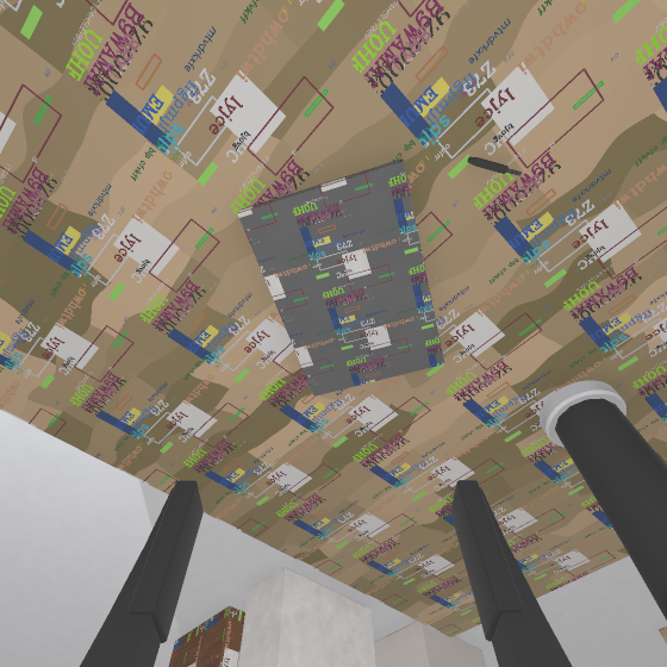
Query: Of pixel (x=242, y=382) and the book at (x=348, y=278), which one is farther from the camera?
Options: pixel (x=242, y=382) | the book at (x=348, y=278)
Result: pixel (x=242, y=382)
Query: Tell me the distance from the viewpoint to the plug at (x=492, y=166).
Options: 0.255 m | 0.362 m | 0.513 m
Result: 0.362 m
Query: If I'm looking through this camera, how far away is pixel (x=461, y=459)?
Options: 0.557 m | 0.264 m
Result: 0.557 m
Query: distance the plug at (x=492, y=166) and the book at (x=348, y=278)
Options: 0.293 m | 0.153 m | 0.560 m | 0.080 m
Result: 0.153 m
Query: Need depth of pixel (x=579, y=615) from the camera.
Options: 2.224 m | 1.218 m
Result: 2.224 m
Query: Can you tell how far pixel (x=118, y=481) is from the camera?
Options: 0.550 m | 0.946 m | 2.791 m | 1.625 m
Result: 1.625 m
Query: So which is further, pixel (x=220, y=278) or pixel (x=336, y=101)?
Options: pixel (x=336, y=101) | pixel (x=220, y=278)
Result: pixel (x=220, y=278)
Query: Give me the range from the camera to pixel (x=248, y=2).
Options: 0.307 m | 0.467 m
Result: 0.307 m
